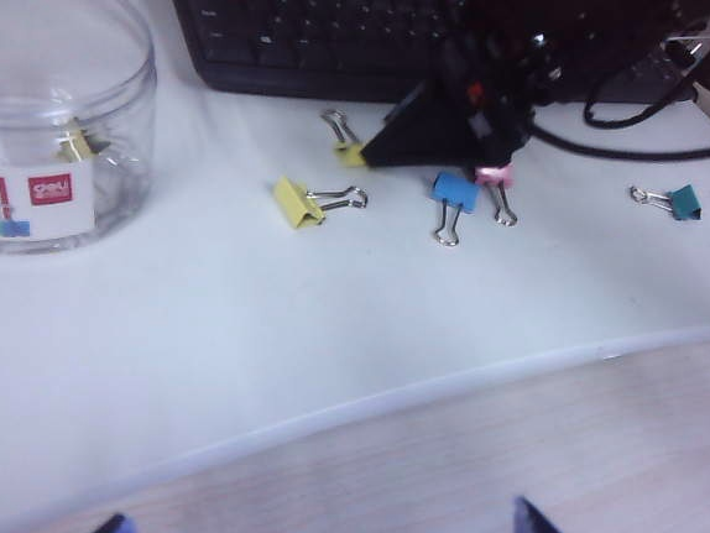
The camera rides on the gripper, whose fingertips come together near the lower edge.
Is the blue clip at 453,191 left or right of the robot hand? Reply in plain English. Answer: Right!
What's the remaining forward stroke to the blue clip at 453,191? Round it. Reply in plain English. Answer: 25 cm.
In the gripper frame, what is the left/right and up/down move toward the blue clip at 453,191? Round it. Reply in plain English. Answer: It's 5 cm right and 2 cm down in the gripper's frame.
